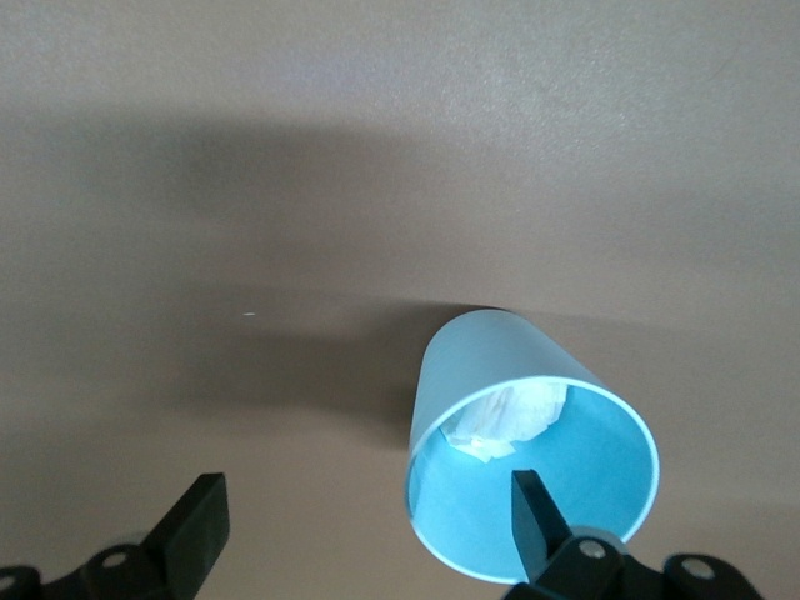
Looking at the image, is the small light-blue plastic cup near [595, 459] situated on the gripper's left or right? right
